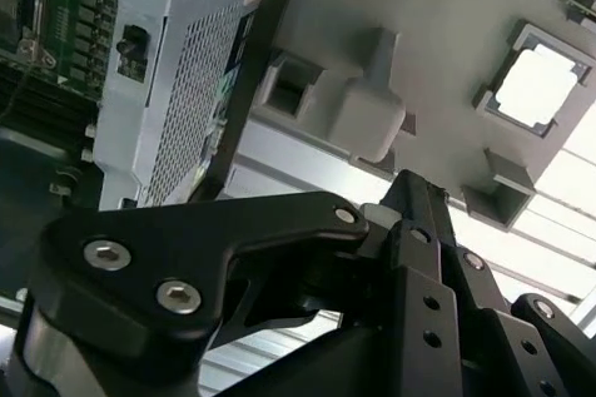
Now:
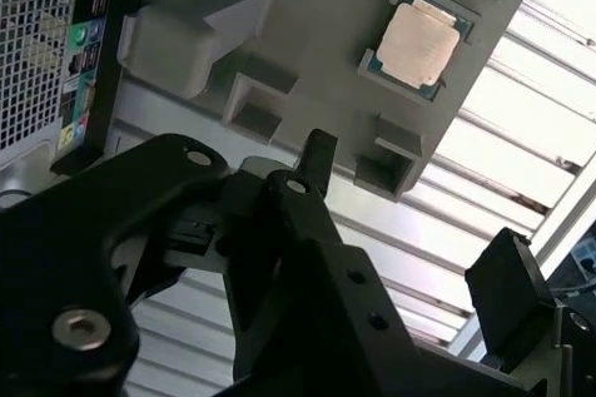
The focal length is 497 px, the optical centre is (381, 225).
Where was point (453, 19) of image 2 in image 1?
[572, 63]
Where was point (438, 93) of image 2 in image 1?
[550, 130]
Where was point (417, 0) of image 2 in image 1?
[539, 46]
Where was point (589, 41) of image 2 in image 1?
out of view
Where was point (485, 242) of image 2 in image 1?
[578, 264]
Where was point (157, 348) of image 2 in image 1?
[250, 360]
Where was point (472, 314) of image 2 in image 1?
hidden
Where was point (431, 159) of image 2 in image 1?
[531, 188]
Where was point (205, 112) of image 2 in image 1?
[320, 145]
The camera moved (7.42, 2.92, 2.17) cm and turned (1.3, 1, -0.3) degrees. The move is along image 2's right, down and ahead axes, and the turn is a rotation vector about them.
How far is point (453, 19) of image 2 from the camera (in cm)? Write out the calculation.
In image 1: (572, 63)
Lens distortion: small
Corrected for the turn = (572, 63) rotated by (-1.3, -1, 0.3) degrees = (562, 77)
Parallax in x = 562 - 453 = 109 px
Pixels from centre = 562 - 381 = 181 px
Depth = (focal length * move right - pixels from centre * move ahead) / parallax = (497 * 7.42 - 181 * 2.17) / 109 = (3687.74 - 392.77) / 109 = 3294.97 / 109 = 30.2 cm
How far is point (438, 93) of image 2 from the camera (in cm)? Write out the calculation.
In image 1: (550, 130)
Lens distortion: small
Corrected for the turn = (550, 130) rotated by (-1.3, -1, 0.3) degrees = (540, 143)
Parallax in x = 540 - 438 = 102 px
Pixels from centre = 540 - 381 = 159 px
Depth = (focal length * move right - pixels from centre * move ahead) / parallax = (497 * 7.42 - 159 * 2.17) / 102 = (3687.74 - 345.03) / 102 = 3342.71 / 102 = 32.8 cm
